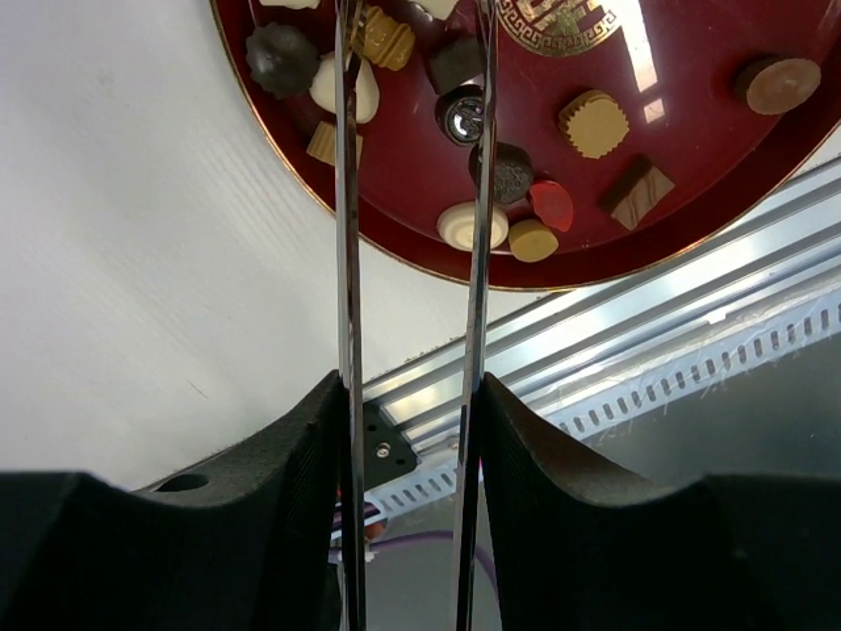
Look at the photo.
Is the gripper to the left of the red plate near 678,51 in the image? Write 1 for yes and 0 for no.
Answer:
1
how far away is the chocolate near 281,58 from the camera in this shot
(in centimetres) Digits only.
Answer:
21.5
Tell me if the chocolate near 281,58 is further right than the fingers. Write 1 for yes and 0 for no.
Answer:
0
